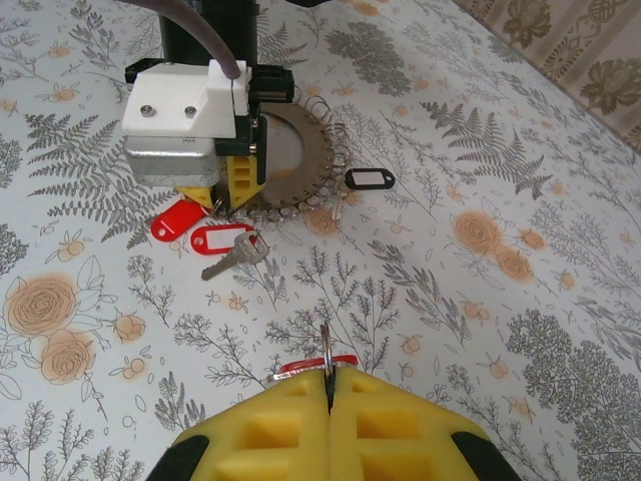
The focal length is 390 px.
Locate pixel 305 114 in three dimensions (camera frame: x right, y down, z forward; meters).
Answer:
(-0.017, -0.121, 0.377)

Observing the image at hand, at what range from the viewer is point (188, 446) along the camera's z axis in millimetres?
62

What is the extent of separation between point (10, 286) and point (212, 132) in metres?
0.19

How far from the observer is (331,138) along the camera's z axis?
0.37 meters

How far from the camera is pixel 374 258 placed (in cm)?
31.8

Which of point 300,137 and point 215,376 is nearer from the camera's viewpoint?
point 215,376

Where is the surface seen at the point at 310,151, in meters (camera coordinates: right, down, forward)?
(-0.011, -0.080, 0.357)

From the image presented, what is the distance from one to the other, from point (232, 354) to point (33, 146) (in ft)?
0.76

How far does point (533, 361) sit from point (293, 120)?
0.29m

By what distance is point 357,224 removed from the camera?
330 mm

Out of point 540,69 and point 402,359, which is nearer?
point 402,359

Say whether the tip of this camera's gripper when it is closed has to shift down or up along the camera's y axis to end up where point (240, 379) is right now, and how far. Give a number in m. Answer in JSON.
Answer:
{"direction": "down", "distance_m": 0.055}

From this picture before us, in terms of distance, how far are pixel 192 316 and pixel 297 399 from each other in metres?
0.21

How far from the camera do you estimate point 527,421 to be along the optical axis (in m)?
0.28

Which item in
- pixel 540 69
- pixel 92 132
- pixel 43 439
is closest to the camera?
pixel 43 439

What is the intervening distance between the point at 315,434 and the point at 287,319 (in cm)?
21.7

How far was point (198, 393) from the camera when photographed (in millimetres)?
244

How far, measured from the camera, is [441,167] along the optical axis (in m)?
0.38

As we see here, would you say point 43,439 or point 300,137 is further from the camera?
point 300,137

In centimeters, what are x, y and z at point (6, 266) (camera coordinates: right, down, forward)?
(-21.2, 1.7, 25.9)

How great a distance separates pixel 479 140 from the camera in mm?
414

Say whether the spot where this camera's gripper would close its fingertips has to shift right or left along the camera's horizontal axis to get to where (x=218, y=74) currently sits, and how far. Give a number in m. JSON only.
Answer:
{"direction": "left", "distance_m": 0.045}

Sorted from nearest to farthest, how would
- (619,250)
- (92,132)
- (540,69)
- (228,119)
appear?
1. (228,119)
2. (92,132)
3. (619,250)
4. (540,69)

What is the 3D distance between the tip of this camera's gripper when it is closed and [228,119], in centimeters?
12.9

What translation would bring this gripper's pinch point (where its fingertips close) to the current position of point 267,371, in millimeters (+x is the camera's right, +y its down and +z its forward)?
(-38, 51, 166)

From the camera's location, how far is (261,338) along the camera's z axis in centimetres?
26.9

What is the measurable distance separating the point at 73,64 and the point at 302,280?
29.5 cm
